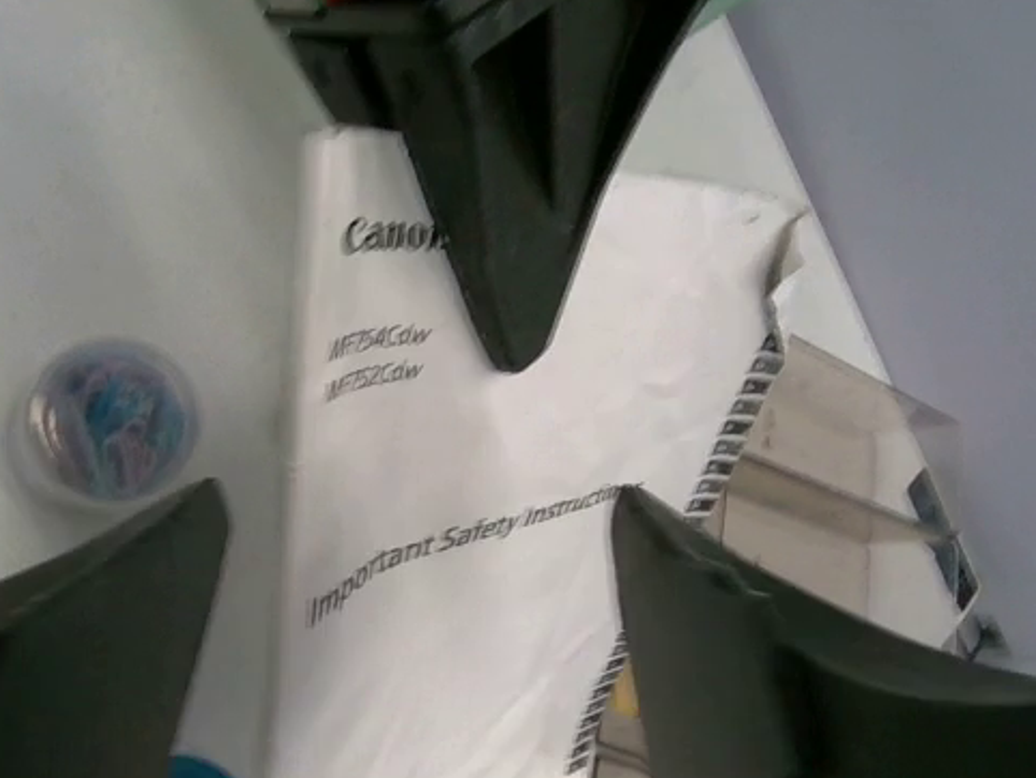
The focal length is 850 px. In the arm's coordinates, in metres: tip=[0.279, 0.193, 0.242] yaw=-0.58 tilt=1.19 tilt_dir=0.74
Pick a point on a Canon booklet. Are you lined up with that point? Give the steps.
Canon booklet: at (473, 613)
Going straight down, the gripper lands at: (354, 515)
Error right in the picture ≈ 0.051 m
Error up in the picture ≈ -0.019 m
Picture right, in the arm's axes = (cos(yaw), sin(yaw)) = (cos(-0.58), sin(-0.58)) = (0.836, -0.548)
Picture up, in the arm's axes = (-sin(yaw), cos(yaw)) = (0.548, 0.836)
Move = error right × picture right + error up × picture up = 0.051 × (0.836, -0.548) + (-0.019) × (0.548, 0.836) = (0.032, -0.044) m
Target = tip + move = (0.279, 0.193) + (0.032, -0.044) = (0.311, 0.149) m
Distance to move = √(0.032² + (-0.044)²) = 0.054 m
Lined up (within 0.02 m)? 0.054 ≥ 0.02, so no
